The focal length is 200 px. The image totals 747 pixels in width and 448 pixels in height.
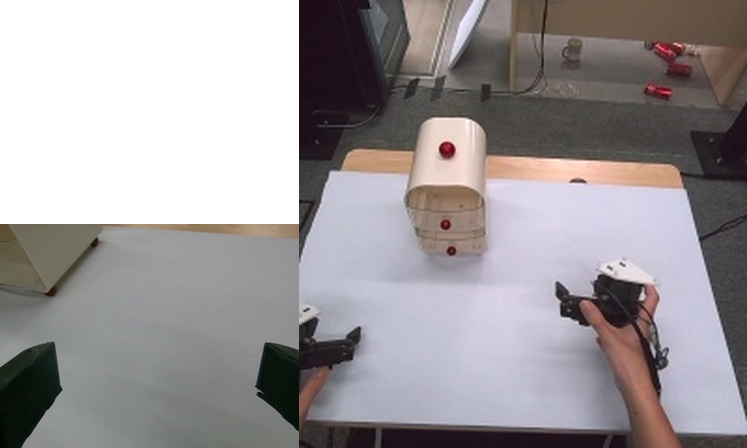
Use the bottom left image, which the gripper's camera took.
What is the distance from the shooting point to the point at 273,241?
0.906ft

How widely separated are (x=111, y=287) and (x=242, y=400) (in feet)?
0.619

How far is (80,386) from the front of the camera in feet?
0.577

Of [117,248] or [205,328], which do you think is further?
[117,248]

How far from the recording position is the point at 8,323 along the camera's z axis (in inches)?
9.23

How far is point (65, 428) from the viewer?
155 mm

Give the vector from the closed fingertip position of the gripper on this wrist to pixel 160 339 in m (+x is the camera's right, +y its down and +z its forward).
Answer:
(0.006, -0.003, 0.086)

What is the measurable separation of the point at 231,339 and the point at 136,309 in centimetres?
10.2

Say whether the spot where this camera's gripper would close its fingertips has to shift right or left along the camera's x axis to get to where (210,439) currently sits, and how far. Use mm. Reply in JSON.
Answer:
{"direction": "right", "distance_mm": 38}

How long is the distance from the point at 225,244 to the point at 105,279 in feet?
0.569

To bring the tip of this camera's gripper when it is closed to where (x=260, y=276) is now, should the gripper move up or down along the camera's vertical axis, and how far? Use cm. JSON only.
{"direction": "up", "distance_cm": 7.4}

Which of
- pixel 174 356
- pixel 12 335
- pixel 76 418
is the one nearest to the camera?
pixel 76 418

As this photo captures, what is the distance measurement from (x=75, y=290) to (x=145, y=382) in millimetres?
161

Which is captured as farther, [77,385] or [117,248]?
[117,248]

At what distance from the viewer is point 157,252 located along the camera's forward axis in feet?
0.958

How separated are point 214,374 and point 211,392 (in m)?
0.016

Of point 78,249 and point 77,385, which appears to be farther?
point 78,249

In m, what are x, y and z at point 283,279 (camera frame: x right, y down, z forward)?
(0.148, -0.063, 0.230)

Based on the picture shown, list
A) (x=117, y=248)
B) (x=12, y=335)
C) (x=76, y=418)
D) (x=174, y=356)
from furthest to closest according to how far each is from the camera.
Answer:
(x=117, y=248) > (x=12, y=335) > (x=174, y=356) > (x=76, y=418)

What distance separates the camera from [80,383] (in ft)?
0.585

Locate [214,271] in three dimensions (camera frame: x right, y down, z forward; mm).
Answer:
(79, -78, 252)

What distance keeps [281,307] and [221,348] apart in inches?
3.19

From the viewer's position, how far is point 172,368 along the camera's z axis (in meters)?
0.178

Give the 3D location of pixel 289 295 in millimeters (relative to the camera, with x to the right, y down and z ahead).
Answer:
(144, -42, 215)

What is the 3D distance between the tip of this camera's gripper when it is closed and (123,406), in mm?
74

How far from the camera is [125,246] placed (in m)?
0.312

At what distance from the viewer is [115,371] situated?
0.182 metres
